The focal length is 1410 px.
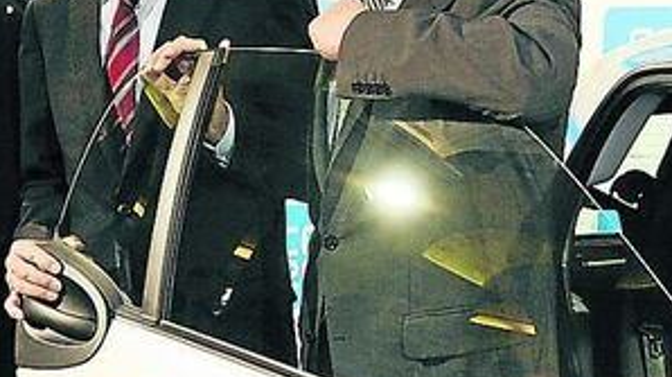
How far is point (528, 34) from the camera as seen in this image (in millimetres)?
1700

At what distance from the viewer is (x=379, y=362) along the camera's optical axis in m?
1.49

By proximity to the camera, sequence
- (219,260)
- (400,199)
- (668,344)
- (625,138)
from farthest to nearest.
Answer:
(625,138)
(219,260)
(400,199)
(668,344)

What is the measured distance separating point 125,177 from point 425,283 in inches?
26.5

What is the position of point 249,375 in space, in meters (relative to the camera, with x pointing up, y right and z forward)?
(-0.22, -0.10, 1.64)

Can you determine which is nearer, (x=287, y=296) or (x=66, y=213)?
(x=287, y=296)

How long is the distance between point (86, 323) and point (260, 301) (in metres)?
0.35

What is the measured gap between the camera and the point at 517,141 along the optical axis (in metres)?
1.45

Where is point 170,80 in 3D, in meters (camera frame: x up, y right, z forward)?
(0.16, -0.24, 2.02)

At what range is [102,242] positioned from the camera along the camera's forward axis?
1.99 m

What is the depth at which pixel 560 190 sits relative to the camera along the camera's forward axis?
1.39 m

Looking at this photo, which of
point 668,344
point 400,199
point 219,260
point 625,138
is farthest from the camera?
point 625,138

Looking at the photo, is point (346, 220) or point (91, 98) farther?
point (91, 98)

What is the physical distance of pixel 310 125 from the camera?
1.77 meters

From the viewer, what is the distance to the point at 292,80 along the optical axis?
1836 mm

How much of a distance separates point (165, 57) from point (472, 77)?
1.96 feet

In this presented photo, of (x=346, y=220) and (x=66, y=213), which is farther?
(x=66, y=213)

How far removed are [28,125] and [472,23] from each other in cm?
104

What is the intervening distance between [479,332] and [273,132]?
54cm

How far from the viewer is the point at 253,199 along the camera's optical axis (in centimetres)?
182

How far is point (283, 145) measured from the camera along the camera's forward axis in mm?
1803

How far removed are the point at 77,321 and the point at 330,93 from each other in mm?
501

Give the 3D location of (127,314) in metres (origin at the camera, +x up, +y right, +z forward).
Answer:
(-0.17, -0.28, 1.89)
